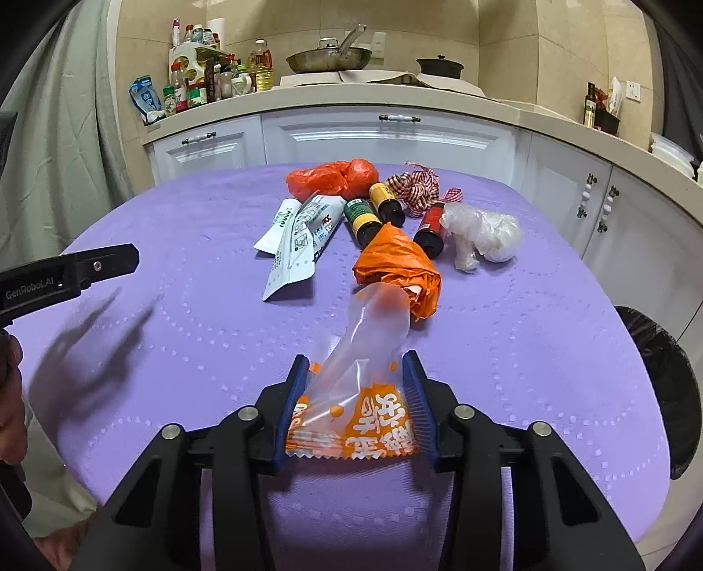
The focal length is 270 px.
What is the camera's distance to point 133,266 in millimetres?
127

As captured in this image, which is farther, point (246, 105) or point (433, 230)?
point (246, 105)

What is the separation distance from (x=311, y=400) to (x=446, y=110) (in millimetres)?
836

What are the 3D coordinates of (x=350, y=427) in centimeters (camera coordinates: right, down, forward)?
(-0.2, 4.8, 9.1)

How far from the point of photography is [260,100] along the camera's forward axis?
57.0cm

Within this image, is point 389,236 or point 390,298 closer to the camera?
point 390,298

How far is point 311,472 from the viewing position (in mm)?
88

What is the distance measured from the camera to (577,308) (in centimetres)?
15.4

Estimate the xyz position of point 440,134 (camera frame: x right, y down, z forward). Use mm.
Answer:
(257, -488, 679)

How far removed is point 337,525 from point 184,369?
11.0 centimetres

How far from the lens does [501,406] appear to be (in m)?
0.107

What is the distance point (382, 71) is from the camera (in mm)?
619

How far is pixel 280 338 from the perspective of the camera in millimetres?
142

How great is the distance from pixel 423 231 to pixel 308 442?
161 mm

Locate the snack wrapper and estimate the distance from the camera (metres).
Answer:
(352, 422), 0.093 metres

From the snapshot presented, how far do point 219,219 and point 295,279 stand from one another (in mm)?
184

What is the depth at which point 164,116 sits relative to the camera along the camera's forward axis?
21.75 inches

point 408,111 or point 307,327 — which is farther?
point 408,111
